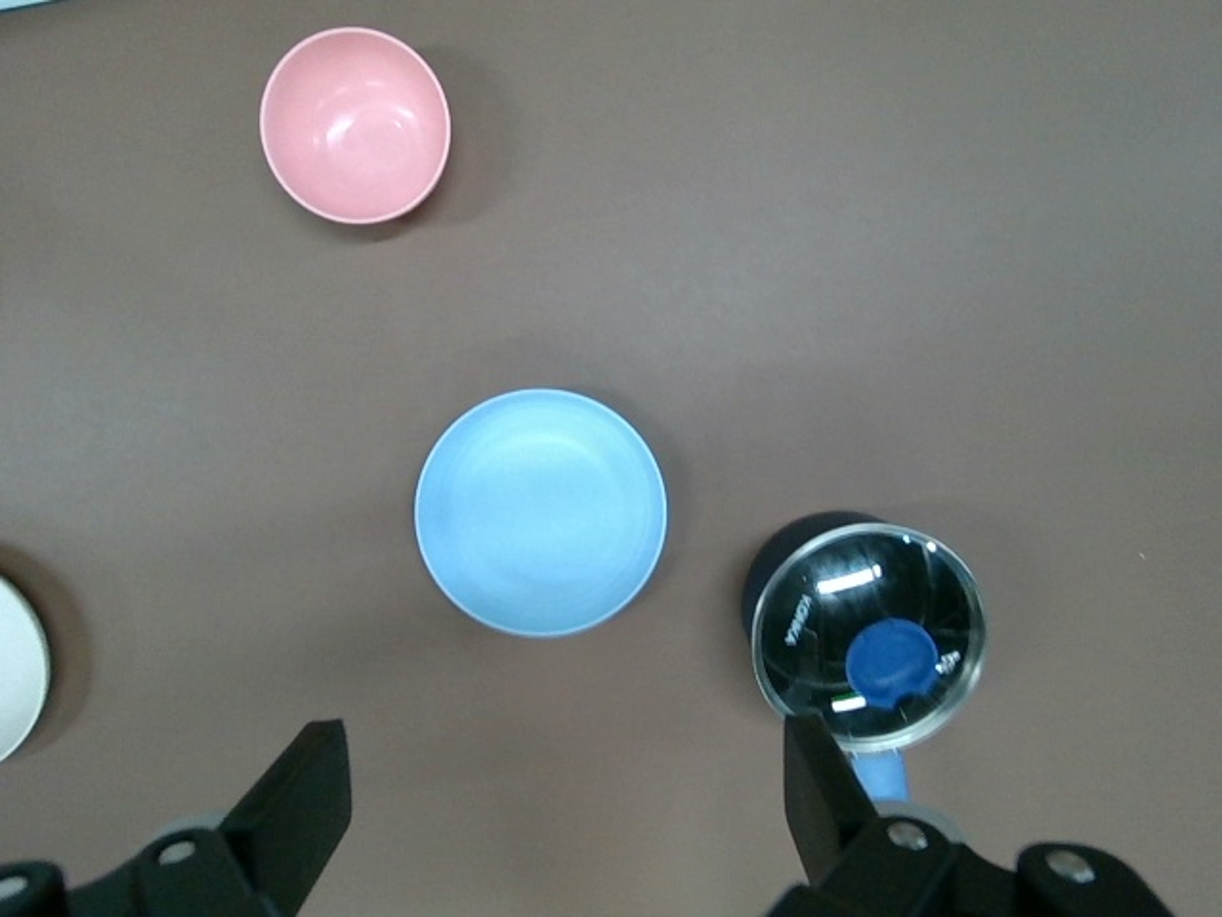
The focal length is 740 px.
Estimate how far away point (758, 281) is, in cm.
59.0
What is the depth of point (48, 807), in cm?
65.1
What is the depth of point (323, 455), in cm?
61.1
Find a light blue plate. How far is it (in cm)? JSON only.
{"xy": [541, 495], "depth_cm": 60.9}
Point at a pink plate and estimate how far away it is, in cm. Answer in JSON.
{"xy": [354, 115], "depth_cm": 56.4}
